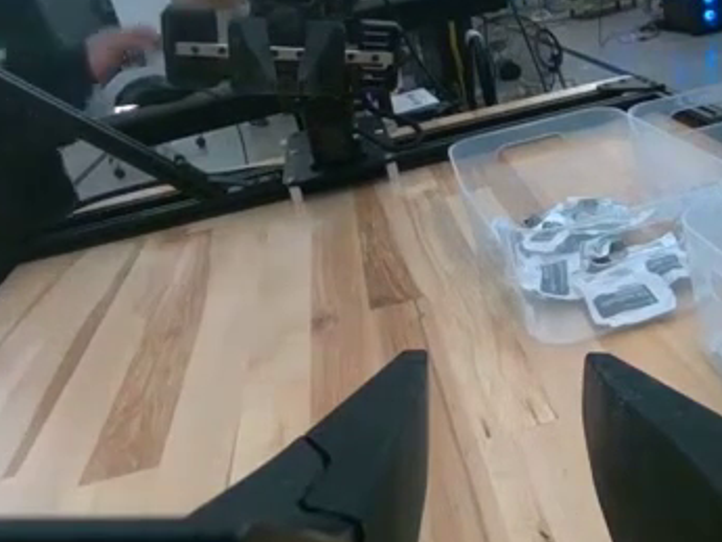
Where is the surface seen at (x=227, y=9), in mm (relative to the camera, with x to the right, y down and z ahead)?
(-105, -210, 556)

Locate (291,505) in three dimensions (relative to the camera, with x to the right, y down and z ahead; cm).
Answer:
(-0.6, 2.1, 6.2)

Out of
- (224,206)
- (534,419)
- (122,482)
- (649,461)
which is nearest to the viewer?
(649,461)

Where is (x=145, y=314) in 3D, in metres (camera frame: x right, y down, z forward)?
(-0.163, 0.033, 0.545)

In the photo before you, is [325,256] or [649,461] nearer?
[649,461]

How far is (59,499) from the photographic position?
14.61 inches

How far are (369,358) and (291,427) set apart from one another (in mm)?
66

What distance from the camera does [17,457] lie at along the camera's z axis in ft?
1.359

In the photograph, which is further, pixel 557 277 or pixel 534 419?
pixel 557 277

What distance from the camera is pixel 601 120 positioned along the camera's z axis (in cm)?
69.4

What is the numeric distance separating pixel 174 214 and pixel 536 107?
411 millimetres

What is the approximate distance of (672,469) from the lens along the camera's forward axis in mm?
70

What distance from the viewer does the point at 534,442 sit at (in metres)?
0.317

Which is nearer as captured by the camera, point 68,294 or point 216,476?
point 216,476

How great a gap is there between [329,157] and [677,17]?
320.1 centimetres

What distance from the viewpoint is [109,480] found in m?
0.375

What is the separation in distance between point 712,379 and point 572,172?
310mm

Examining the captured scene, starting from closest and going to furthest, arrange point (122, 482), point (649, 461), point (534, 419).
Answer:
1. point (649, 461)
2. point (534, 419)
3. point (122, 482)

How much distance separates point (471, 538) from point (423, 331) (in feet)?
0.543

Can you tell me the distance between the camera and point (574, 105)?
755 mm

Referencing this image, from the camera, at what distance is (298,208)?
678 millimetres

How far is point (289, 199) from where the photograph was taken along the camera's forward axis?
706 millimetres

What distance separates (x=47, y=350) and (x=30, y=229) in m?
0.268
